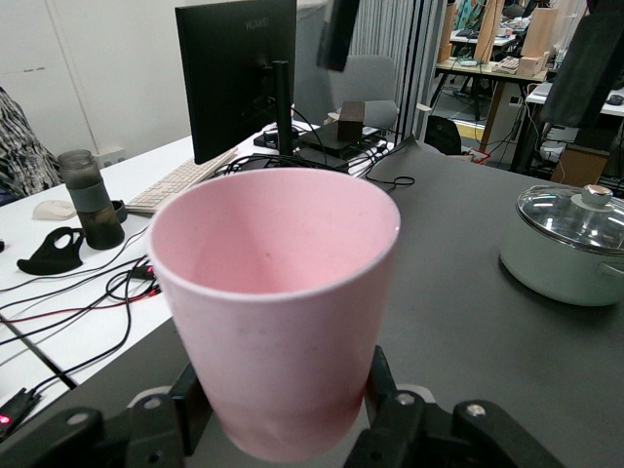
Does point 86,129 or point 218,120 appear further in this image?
point 86,129

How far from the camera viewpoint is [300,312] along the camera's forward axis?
3.21 inches

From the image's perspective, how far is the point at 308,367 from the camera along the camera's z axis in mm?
93

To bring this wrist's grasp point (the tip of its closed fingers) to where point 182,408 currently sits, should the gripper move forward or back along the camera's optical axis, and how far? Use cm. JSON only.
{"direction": "back", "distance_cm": 4.0}

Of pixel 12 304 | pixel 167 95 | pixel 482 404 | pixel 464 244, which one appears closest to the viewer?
pixel 482 404

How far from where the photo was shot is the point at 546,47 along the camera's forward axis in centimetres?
223.6

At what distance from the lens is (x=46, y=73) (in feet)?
6.10

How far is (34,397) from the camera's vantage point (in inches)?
21.85

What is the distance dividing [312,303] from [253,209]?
0.199ft

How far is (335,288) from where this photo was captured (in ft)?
0.27

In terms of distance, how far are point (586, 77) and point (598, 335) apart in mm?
599

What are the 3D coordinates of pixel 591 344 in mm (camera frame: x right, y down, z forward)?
(469, 181, 636)

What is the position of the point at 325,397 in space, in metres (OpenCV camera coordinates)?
(0.003, 0.044, 0.105)

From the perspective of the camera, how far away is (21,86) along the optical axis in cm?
179.5

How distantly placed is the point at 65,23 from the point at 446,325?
7.402ft

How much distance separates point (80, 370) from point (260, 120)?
29.21 inches

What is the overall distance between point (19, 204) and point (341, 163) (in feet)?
2.98

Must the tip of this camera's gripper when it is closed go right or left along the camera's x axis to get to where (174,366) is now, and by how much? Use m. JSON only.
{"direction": "left", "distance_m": 0.214}

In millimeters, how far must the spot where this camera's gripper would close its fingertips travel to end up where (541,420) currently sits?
526

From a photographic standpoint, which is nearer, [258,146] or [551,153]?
[258,146]

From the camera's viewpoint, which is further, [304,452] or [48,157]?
[48,157]

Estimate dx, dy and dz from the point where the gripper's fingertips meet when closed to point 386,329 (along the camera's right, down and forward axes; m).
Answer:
(0.135, 0.097, 0.497)

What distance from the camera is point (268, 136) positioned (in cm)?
133.4

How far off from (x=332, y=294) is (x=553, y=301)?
0.79 metres

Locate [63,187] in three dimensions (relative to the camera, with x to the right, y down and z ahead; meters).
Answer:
(-0.727, -0.146, 1.084)

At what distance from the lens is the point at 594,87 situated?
8.80 inches

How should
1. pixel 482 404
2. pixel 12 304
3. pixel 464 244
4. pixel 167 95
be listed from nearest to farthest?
pixel 482 404
pixel 12 304
pixel 464 244
pixel 167 95
